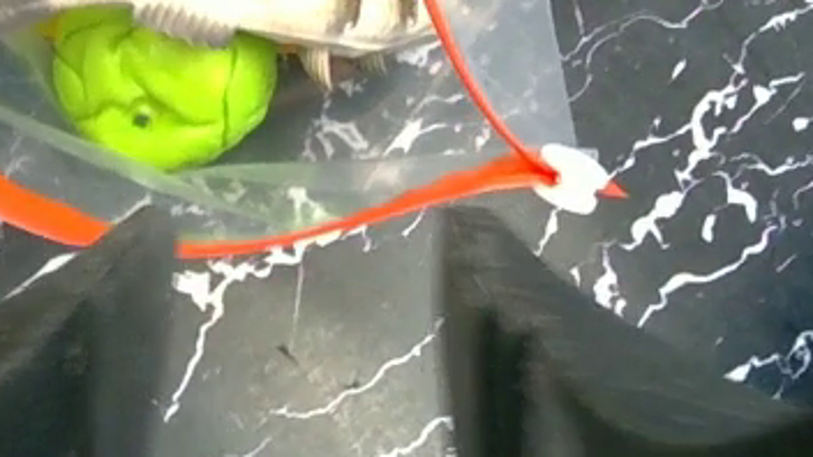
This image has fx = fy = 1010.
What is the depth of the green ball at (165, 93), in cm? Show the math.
Physical size ≈ 6.0 cm
Edges: (54, 69), (264, 115)
Size in the image = √((264 - 54)² + (115 - 69)²) = 215 px
Depth = focal length · physical size / size in the image = 1010 · 6.0 / 215 = 28.2 cm
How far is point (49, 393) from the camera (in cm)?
8.7
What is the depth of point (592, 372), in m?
0.081
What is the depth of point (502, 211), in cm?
39.7
